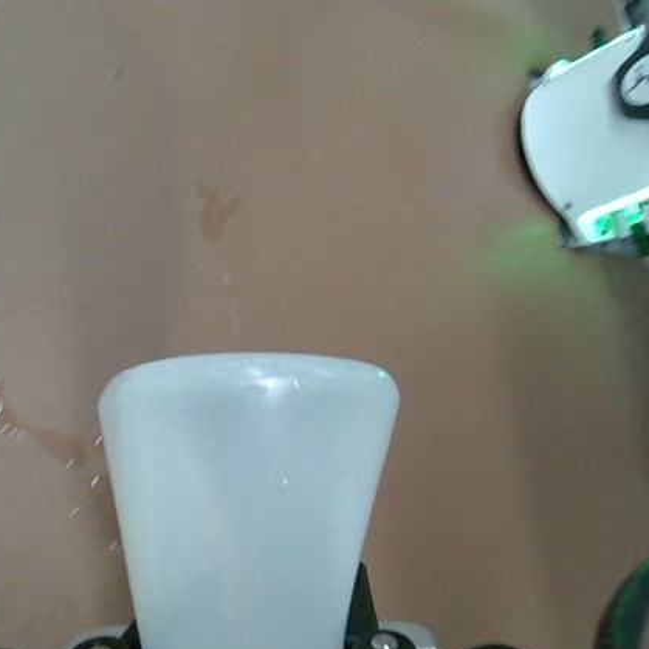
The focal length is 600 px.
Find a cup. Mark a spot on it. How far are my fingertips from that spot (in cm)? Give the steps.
Where the fingertips would meet: at (266, 592), depth ≈ 16.4 cm
Cup: at (245, 457), depth ≈ 11.9 cm
Ahead = object depth − fingertip depth = 11.9 − 16.4 = -4.5 cm
Right of the fingertips ≈ -0.1 cm
Down from the fingertips ≈ -4.3 cm
Straight-line distance = √(ahead² + right² + down²) = √((-4.5)² + (-0.1)² + (-4.3)²) = 6.2 cm
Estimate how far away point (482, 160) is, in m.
0.54
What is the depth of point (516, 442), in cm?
49.7
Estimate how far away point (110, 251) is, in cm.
34.4
